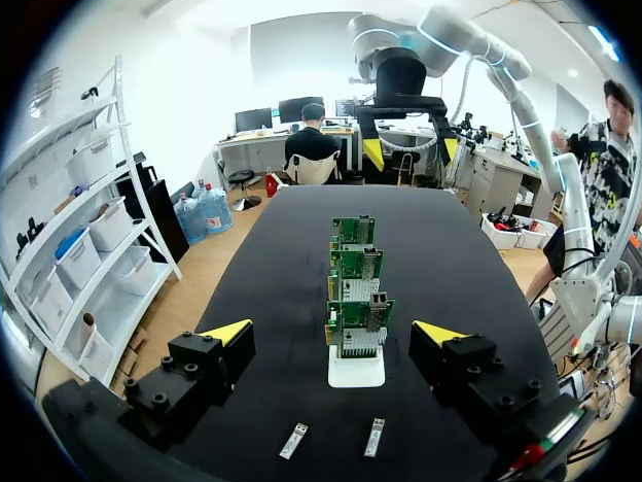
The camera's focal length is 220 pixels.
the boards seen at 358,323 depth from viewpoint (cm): 21.3
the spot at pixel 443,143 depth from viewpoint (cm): 22.9
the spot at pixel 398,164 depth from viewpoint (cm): 211.3
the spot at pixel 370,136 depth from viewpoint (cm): 24.2
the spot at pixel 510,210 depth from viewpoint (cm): 151.1
